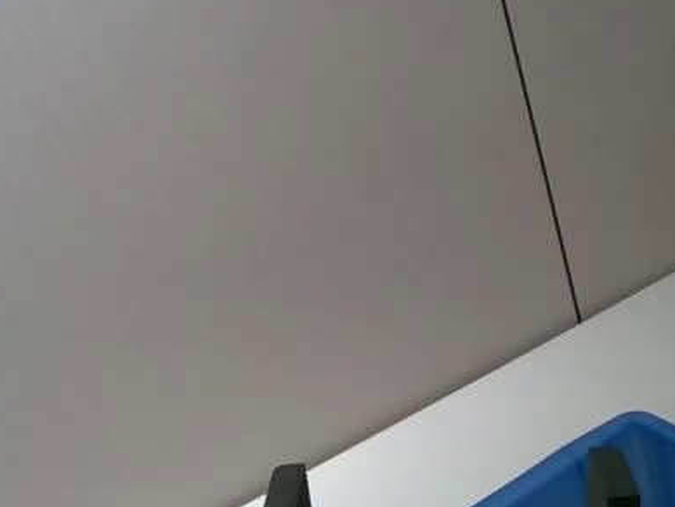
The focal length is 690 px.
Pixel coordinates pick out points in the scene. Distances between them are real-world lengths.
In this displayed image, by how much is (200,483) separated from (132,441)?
6.1 cm

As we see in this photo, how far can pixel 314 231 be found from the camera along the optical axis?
0.516 m

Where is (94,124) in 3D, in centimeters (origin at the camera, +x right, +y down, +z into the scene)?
(-15.3, -8.2, 45.1)

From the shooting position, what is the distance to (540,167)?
0.582 metres

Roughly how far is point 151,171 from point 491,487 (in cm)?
31.2

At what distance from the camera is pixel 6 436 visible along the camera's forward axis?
0.458m

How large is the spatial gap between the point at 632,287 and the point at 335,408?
31.9 centimetres

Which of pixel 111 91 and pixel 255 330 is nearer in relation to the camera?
pixel 111 91

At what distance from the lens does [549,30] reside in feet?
1.851

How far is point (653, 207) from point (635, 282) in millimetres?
75

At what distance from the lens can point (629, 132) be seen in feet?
2.004

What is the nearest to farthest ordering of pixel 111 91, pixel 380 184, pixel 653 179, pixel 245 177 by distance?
pixel 111 91 < pixel 245 177 < pixel 380 184 < pixel 653 179

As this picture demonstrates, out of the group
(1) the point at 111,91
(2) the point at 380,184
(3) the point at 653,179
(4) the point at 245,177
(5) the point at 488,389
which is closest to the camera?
(1) the point at 111,91

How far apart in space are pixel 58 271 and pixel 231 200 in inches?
4.70

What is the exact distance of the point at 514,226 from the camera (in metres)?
0.582

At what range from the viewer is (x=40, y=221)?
445 mm

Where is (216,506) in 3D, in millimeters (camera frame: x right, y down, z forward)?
(-89, 188, 521)

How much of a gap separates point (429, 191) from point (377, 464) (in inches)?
8.51

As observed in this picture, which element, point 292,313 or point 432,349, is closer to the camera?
point 292,313

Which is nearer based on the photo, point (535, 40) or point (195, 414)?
point (195, 414)

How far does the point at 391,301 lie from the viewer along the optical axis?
1.805 ft

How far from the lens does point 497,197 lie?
57.1 cm

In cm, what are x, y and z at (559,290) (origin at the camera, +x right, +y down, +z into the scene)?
(20.4, 3.4, 61.2)
